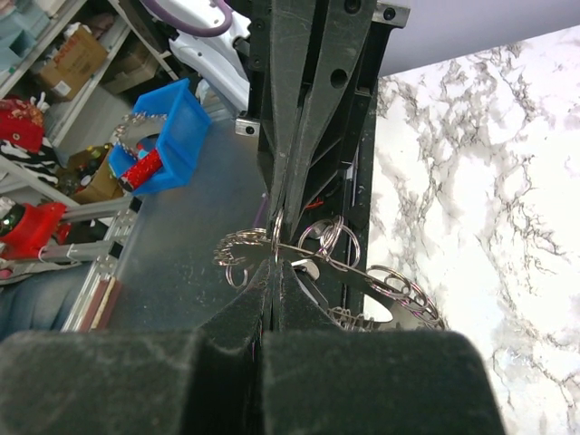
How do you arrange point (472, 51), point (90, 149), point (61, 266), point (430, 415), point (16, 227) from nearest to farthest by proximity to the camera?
1. point (430, 415)
2. point (472, 51)
3. point (16, 227)
4. point (61, 266)
5. point (90, 149)

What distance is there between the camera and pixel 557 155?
461 millimetres

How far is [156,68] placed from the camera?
2.488m

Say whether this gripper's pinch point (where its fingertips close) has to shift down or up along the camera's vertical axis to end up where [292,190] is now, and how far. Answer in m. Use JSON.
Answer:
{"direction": "up", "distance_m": 0.033}

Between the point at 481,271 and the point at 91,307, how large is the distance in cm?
67.5

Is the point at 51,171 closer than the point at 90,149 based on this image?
Yes

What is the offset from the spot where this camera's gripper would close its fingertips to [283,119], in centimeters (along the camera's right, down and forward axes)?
(0.2, -6.7, 2.1)

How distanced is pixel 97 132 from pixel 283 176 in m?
2.767

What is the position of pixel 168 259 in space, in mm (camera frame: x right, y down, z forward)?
(-240, 78, 685)

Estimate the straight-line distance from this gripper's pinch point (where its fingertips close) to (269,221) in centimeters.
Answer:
2.5

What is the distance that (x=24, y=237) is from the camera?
862 mm

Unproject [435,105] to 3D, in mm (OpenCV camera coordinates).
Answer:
(241, -192, 597)

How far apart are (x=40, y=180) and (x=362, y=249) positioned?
5.980ft

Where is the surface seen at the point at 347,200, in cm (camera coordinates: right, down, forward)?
(8.9, -3.0, 57.5)

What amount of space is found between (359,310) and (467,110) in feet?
1.189

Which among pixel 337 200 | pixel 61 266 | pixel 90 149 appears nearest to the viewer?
pixel 337 200

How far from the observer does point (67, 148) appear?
2278 mm

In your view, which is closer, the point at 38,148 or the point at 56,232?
the point at 56,232

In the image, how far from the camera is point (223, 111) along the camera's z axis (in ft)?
2.875

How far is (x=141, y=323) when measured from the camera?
2.063 feet

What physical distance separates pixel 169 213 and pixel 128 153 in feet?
0.564

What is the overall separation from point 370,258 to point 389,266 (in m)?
0.030

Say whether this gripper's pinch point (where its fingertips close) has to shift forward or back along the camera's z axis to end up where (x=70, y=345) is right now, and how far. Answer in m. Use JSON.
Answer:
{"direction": "back", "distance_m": 0.116}

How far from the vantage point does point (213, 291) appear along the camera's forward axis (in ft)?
1.951

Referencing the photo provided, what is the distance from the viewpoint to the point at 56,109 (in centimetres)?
195.7

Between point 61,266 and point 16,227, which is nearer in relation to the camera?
point 16,227

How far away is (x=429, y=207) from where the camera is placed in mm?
504
